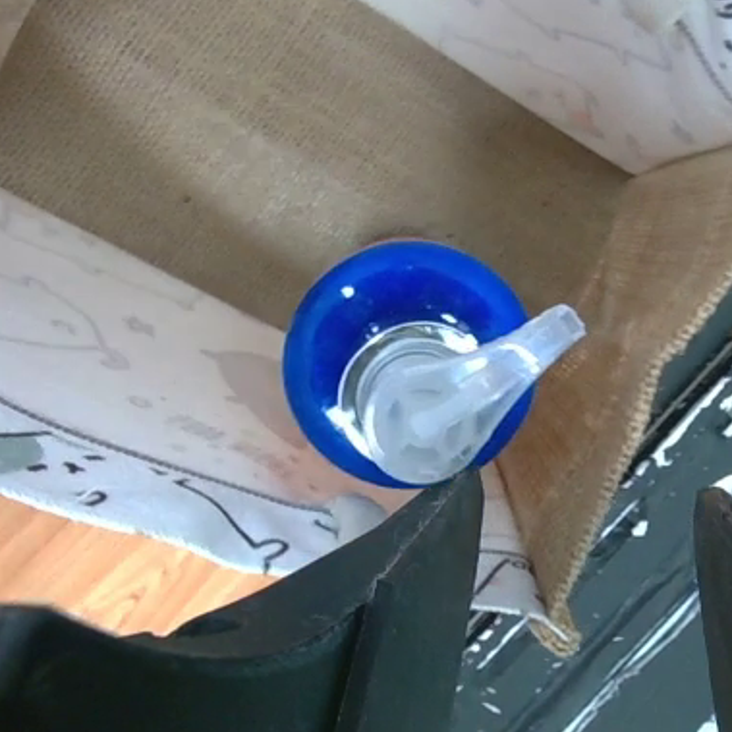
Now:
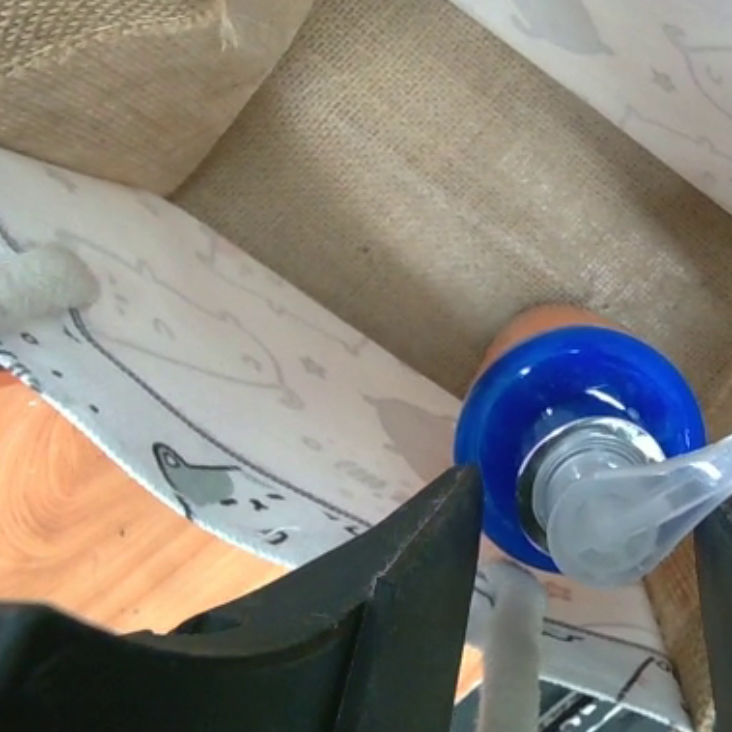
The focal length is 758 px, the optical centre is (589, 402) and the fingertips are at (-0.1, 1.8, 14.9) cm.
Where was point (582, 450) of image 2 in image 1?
[399, 356]
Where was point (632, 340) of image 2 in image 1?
[456, 254]
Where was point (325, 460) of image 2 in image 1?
[154, 417]
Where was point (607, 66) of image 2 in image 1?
out of view
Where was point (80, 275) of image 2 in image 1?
out of view
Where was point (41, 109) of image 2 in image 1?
out of view
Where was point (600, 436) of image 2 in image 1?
[418, 341]
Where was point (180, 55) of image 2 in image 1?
out of view
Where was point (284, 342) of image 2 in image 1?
[103, 303]
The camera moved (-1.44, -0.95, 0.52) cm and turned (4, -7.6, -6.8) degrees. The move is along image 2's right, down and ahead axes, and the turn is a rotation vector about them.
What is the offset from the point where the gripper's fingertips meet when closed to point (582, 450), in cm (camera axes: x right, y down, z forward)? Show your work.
Same point in image 1: (399, 356)
Lens distortion: small
With the camera's turn undone = (399, 356) rotated by (-4, 7.6, 6.8) degrees = (507, 394)
Parallax in x = 507 - 582 = -75 px
Pixels from centre = 507 - 589 = -82 px
Depth = (focal length * move right - pixels from centre * move ahead) / parallax = (758 * (-1.44) - (-82) * 0.52) / (-75) = (-1091.52 - (-42.64)) / (-75) = -1048.88 / (-75) = 14.0 cm
Right of the camera = (x - centre x) * depth / focal length = (582 - 589) * 14.0 / 758 = -0.1 cm
Down from the camera = (y - centre y) * depth / focal length = (450 - 402) * 14.0 / 758 = 0.9 cm
Offset = (right, down, depth) - fingertips = (-0.1, 0.9, 14.0) - (-0.1, 1.8, 14.9) = (0.0, -0.9, -0.9) cm
If I closed now, would that point be between the fingertips? maybe
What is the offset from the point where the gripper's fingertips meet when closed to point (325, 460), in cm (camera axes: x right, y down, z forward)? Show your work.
Same point in image 1: (154, 417)
Lens distortion: small
With the camera's turn undone = (154, 417) rotated by (-4, 7.6, 6.8) degrees = (276, 425)
Parallax in x = 276 - 325 = -49 px
Pixels from centre = 276 - 589 = -313 px
Depth = (focal length * move right - pixels from centre * move ahead) / parallax = (758 * (-1.44) - (-313) * 0.52) / (-49) = (-1091.52 - (-162.76)) / (-49) = -928.76 / (-49) = 19.0 cm
Right of the camera = (x - centre x) * depth / focal length = (325 - 589) * 19.0 / 758 = -6.6 cm
Down from the camera = (y - centre y) * depth / focal length = (460 - 402) * 19.0 / 758 = 1.5 cm
Offset = (right, down, depth) - fingertips = (-6.6, 1.5, 19.0) - (-0.1, 1.8, 14.9) = (-6.5, -0.3, 4.1) cm
If I closed now, would that point be between the fingertips? no
